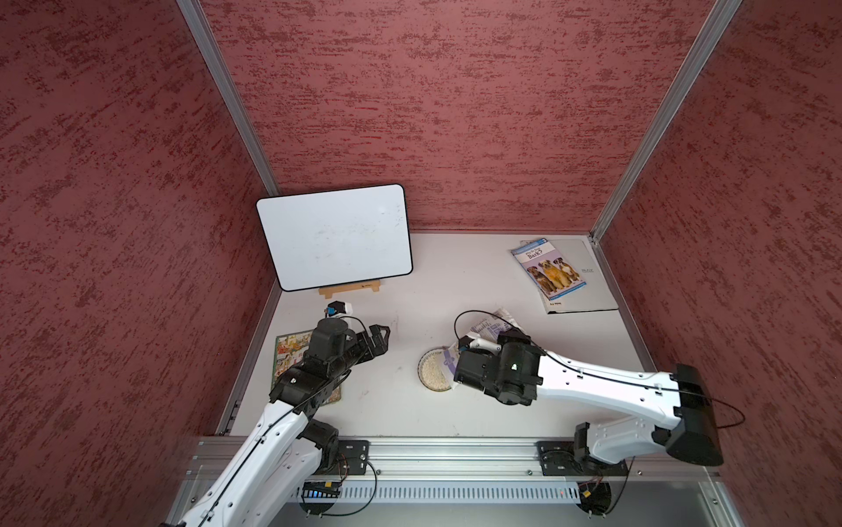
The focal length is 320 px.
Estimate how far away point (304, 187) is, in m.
1.111
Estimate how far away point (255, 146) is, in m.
0.968
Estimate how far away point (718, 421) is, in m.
0.743
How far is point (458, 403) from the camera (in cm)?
83.9
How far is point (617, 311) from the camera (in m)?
1.019
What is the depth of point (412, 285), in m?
1.067
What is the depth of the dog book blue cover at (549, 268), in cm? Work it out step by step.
Actual size ≈ 22.1 cm
Opposite edges: (530, 243), (568, 292)
Size in the image = √((568 − 530)² + (292 − 243)²) = 62 px
Distance = focal length × actual size ÷ size in the image = 320 × 22.1 ÷ 62 = 114.1 cm
